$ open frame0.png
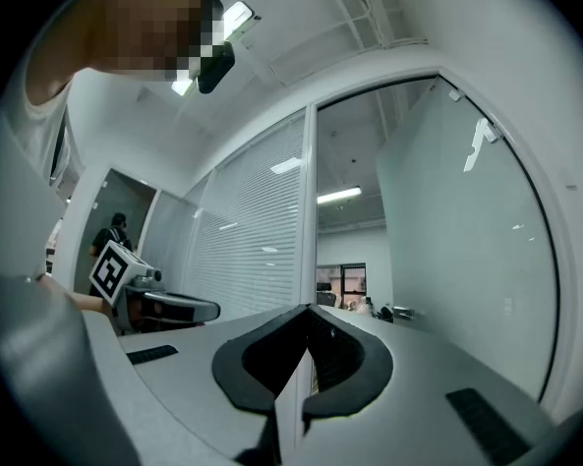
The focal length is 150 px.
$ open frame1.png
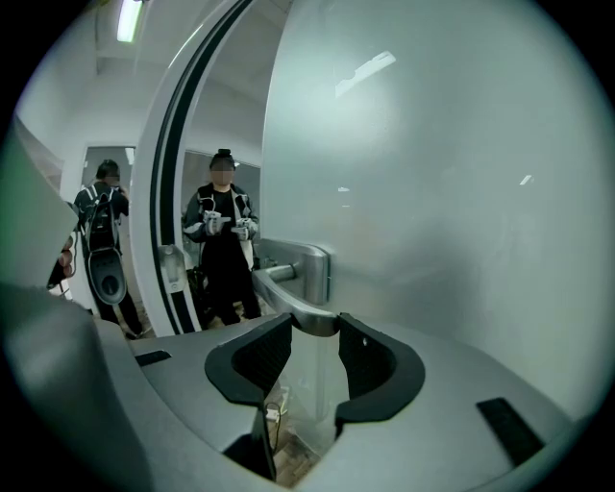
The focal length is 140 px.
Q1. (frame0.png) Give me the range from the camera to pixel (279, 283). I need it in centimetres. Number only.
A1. 52.3

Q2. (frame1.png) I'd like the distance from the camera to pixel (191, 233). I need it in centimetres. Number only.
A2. 80.8

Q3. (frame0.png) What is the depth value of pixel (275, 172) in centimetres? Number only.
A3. 76.0

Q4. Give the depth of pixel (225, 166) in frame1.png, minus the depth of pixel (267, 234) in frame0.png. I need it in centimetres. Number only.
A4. 25.4

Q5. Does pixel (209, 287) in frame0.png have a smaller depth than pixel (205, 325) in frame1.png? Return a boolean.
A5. True

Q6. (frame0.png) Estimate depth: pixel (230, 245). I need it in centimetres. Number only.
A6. 78.4

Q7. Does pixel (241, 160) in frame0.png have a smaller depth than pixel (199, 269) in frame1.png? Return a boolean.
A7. False

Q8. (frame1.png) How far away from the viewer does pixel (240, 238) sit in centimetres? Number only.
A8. 95.4

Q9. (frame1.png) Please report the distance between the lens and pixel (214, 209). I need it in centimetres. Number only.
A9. 89.9

